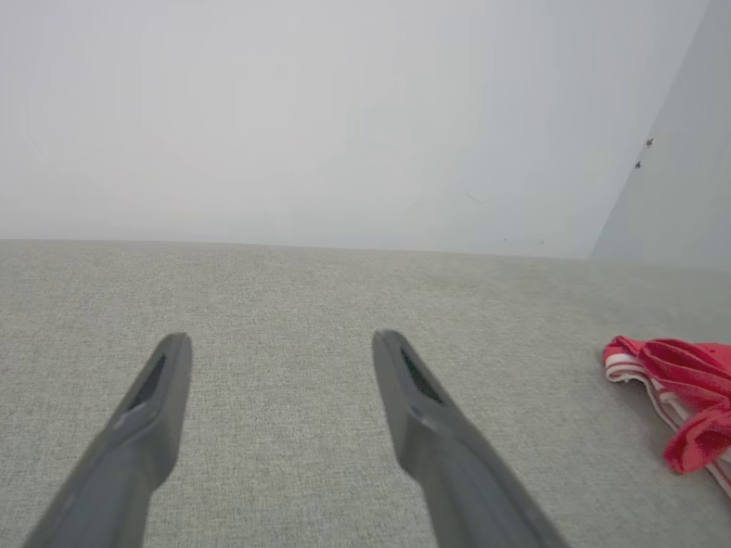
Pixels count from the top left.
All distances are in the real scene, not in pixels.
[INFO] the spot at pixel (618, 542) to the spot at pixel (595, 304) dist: 259 mm
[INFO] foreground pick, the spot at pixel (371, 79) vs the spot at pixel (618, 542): the spot at pixel (618, 542)
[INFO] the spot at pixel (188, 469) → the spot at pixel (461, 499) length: 191 mm
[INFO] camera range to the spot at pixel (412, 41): 597 mm
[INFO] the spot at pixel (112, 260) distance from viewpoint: 387 mm
